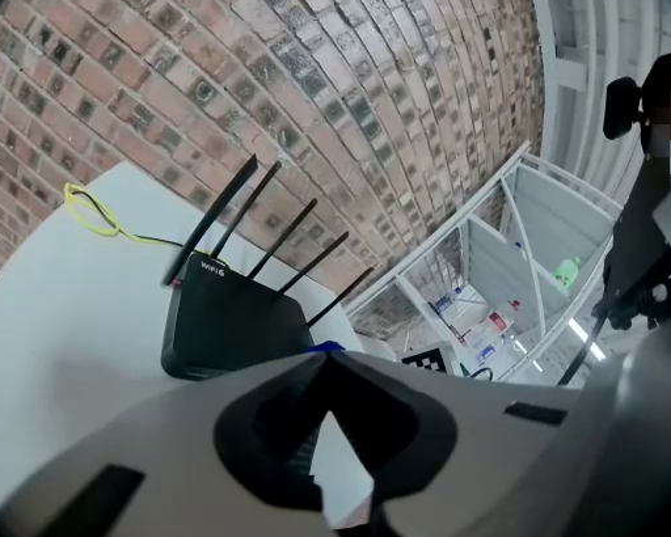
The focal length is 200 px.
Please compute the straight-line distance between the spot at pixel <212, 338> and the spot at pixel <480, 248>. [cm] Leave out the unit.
118.6

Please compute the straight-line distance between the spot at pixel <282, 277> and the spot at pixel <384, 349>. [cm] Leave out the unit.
123.6

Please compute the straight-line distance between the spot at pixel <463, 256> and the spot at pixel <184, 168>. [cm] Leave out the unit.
141.0

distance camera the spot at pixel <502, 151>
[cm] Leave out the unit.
71.9

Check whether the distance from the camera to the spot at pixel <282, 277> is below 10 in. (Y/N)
N

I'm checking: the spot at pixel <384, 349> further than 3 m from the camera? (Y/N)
N

